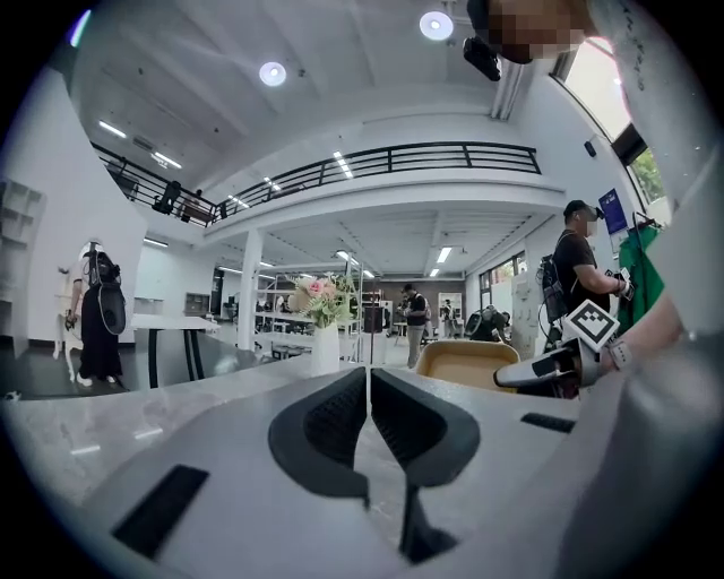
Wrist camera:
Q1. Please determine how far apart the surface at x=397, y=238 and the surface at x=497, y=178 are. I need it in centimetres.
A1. About 229.7 centimetres

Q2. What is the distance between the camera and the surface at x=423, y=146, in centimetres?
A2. About 225.8 centimetres

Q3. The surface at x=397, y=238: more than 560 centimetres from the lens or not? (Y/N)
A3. N

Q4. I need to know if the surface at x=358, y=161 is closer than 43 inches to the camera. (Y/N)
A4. N

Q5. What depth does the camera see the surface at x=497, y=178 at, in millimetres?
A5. About 1668 millimetres

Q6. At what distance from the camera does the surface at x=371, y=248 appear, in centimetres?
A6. About 435.6 centimetres

